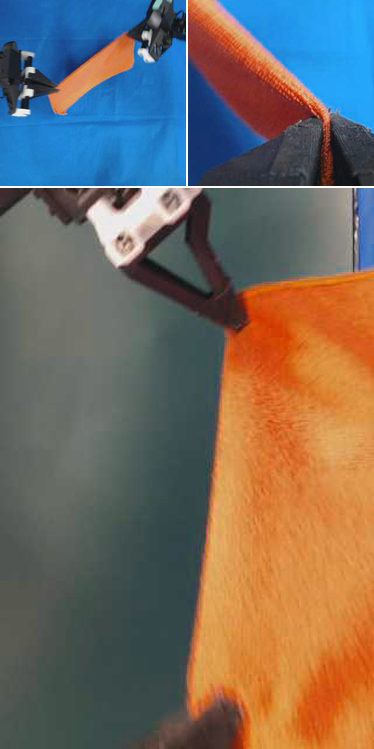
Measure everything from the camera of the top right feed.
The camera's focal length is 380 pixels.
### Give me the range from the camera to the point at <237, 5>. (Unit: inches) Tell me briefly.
The distance from the camera to the point at <237, 5> is 16.5 inches.

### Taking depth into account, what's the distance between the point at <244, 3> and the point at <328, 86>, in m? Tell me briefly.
The distance of the point at <244, 3> from the point at <328, 86> is about 0.133 metres.

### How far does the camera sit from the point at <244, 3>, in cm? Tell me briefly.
Looking through the camera, the point at <244, 3> is about 42.0 centimetres away.

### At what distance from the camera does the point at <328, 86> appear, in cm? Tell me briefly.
The point at <328, 86> sits 36.7 centimetres from the camera.

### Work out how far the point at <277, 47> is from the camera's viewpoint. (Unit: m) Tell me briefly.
Looking through the camera, the point at <277, 47> is about 0.390 metres away.

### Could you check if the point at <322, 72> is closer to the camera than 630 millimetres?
Yes

